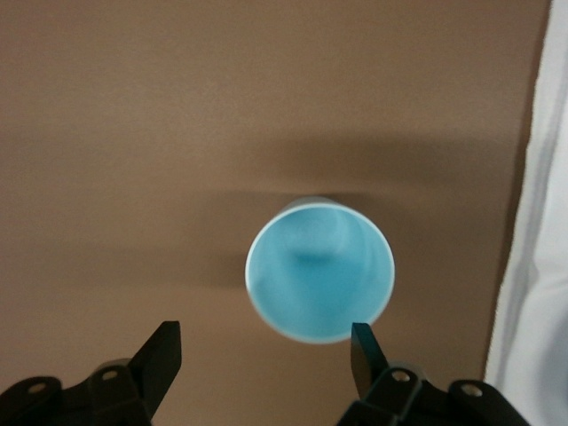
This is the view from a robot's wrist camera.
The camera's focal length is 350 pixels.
How much should the claw move across and up or down to aim at the cup at (x=320, y=266)? (Unit: centimeters)
=> right 3.4 / up 1.9
Estimate how much forward motion is left before the fingertips draw level with the cup at (x=320, y=266). (Unit: centimeters) Digits only.
=> 8.4
